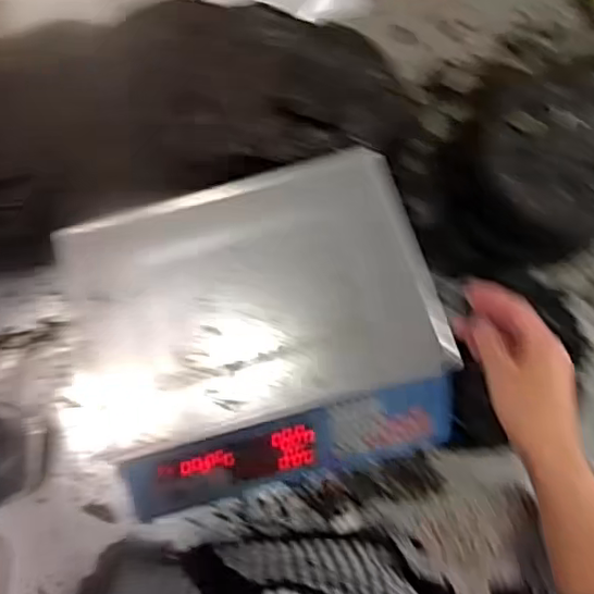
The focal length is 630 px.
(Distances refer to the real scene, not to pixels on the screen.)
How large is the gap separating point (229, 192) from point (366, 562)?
0.379 m

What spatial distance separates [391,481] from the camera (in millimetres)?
809

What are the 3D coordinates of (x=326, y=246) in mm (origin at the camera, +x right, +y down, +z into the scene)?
(27, -53, 646)

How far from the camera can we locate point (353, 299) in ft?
2.135

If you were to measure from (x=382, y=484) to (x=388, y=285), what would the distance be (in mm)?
280

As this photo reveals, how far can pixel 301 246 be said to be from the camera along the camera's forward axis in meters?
0.641

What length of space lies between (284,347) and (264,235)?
0.112m

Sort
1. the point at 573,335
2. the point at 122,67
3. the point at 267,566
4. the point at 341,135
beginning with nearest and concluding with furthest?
the point at 267,566 → the point at 122,67 → the point at 341,135 → the point at 573,335

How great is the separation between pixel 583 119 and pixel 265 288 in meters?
0.425

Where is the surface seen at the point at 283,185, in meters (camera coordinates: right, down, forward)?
(-0.016, -0.115, 0.634)

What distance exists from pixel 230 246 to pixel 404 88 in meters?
0.423

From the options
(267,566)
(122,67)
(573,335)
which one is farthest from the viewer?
(573,335)

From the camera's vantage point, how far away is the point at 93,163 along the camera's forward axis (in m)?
0.640

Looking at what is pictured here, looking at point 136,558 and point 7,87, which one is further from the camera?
point 136,558

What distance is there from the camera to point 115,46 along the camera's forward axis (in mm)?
633

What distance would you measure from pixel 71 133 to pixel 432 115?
521 mm

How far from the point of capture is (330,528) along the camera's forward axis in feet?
2.591

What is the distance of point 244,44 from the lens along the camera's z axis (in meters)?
0.690

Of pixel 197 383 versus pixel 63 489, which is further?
pixel 63 489

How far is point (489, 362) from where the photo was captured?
534 millimetres

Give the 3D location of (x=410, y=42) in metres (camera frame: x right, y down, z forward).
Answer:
(0.157, -0.360, 0.889)

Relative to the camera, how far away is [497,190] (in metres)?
0.796
